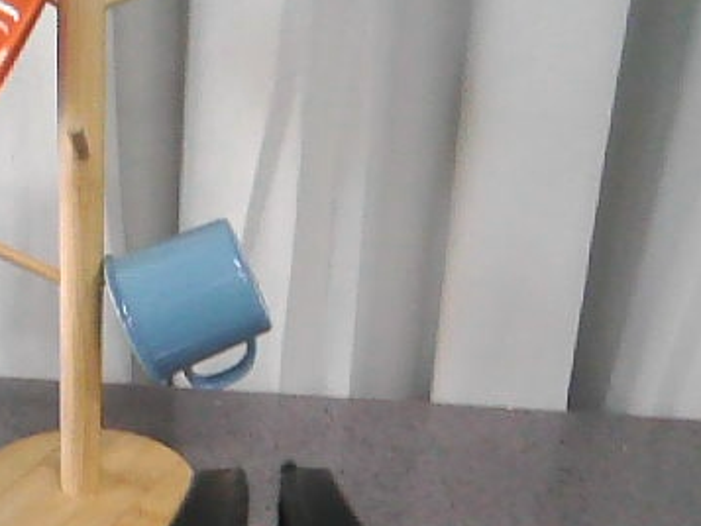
Question: distance from the surface at <18, 118> to the wooden tree near <79, 330>?
Answer: roughly 0.185 metres

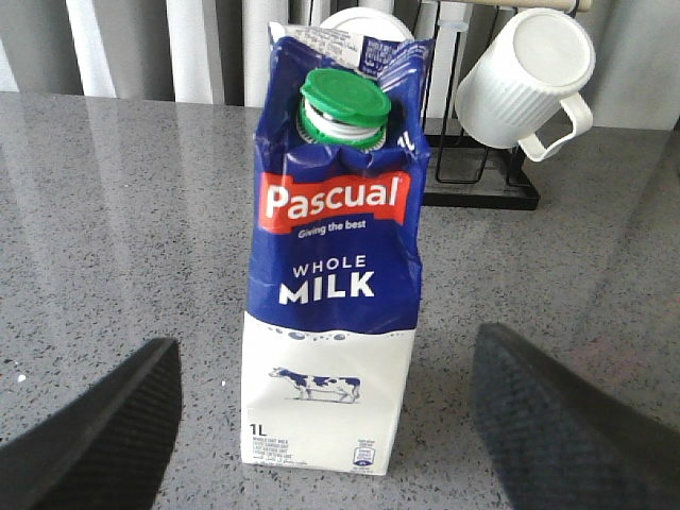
Question: distance from the milk near <335, 244> to the surface at <547, 288>?
Answer: roughly 0.270 metres

